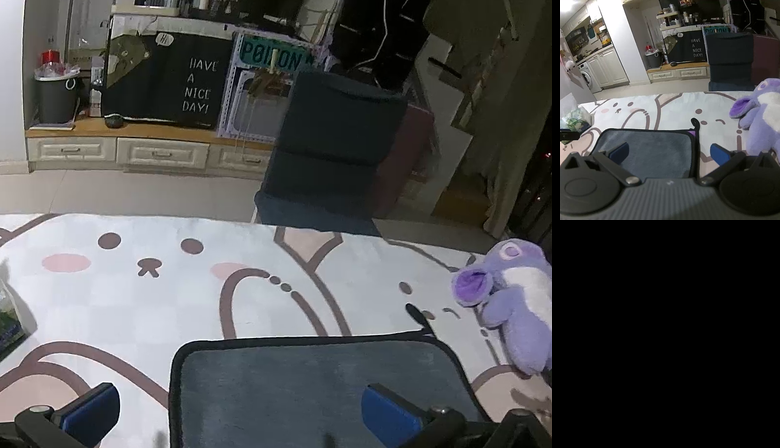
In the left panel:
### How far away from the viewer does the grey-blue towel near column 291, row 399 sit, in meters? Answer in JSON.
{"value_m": 0.257}

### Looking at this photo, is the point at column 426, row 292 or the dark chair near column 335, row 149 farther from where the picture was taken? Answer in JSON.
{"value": "dark chair near column 335, row 149"}

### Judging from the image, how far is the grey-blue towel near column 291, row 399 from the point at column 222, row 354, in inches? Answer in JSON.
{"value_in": 2.6}

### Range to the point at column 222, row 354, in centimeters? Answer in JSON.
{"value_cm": 27.6}

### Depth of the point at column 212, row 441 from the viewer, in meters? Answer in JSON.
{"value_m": 0.210}

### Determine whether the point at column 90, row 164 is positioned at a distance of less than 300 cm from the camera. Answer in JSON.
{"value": true}

